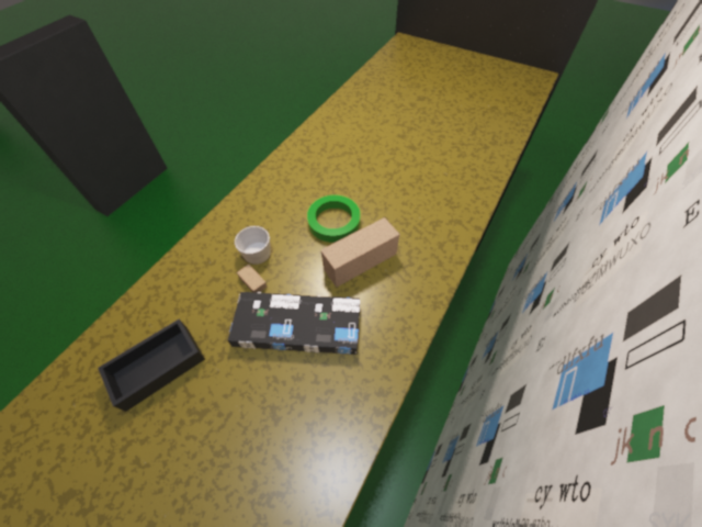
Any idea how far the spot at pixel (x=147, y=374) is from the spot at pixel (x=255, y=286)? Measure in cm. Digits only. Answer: 22
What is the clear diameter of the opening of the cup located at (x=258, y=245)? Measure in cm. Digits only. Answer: 6
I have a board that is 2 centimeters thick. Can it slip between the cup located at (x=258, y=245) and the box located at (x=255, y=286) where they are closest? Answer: no
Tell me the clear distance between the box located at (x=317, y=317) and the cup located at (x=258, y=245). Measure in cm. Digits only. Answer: 7
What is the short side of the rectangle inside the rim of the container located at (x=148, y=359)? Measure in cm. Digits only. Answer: 6
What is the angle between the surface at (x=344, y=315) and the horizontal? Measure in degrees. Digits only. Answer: 0
